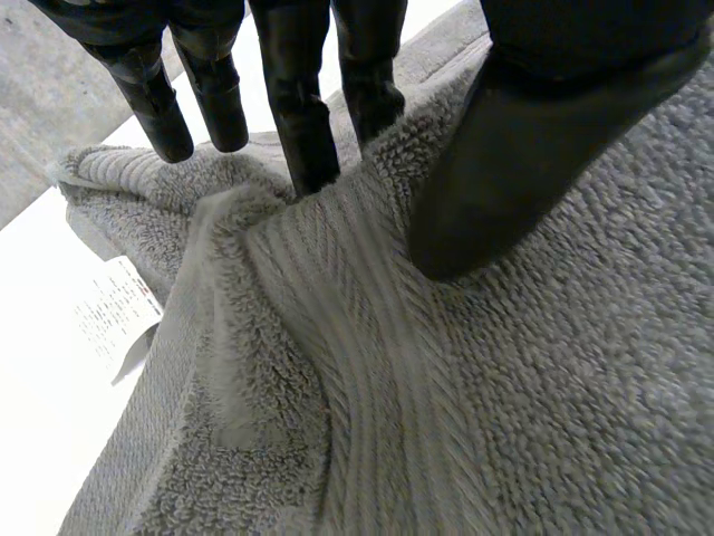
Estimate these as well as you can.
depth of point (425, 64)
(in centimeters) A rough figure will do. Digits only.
27
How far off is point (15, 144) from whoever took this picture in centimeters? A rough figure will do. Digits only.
51
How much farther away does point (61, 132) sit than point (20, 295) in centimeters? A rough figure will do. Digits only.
18
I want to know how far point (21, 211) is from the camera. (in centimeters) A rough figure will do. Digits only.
52
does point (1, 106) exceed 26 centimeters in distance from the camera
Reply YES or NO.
YES
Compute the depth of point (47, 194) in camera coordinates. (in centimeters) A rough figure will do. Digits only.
53
